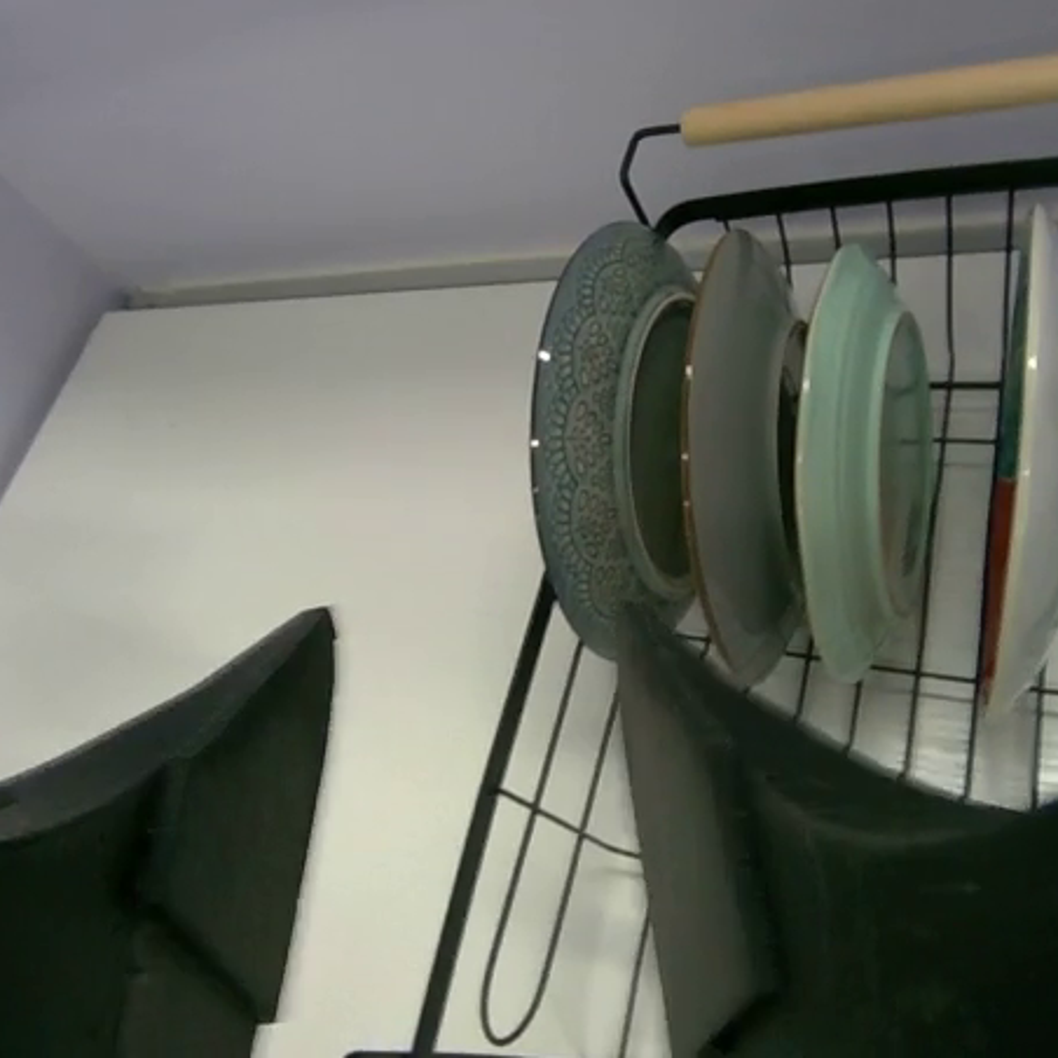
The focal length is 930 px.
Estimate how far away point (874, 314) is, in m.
0.361
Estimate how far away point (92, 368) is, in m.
0.896
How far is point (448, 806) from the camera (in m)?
0.524
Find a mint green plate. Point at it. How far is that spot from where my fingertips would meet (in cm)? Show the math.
Where the fingertips would meet: at (475, 622), depth ~ 14.9 cm
Mint green plate: at (864, 459), depth ~ 34.5 cm
Forward = object depth - fingertip depth = 34.5 - 14.9 = 19.6 cm
Right of the fingertips ~ 13.9 cm
Down from the fingertips ~ -3.5 cm
Total distance = sqrt(forward**2 + right**2 + down**2) = sqrt(19.6**2 + 13.9**2 + (-3.5)**2) = 24.3 cm
